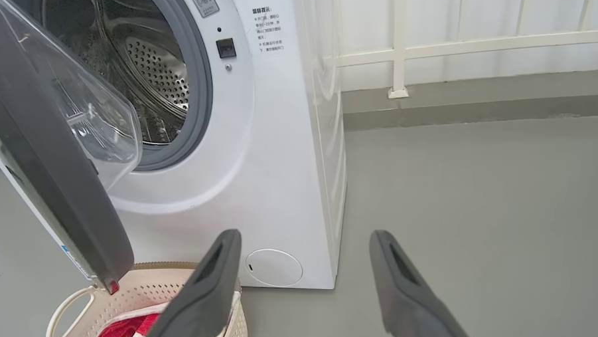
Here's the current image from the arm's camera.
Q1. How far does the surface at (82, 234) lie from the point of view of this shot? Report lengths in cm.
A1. 25.0 cm

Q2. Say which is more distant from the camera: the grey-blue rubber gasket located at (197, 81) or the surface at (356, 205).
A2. The surface at (356, 205)

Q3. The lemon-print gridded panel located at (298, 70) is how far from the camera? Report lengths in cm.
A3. Not in this picture

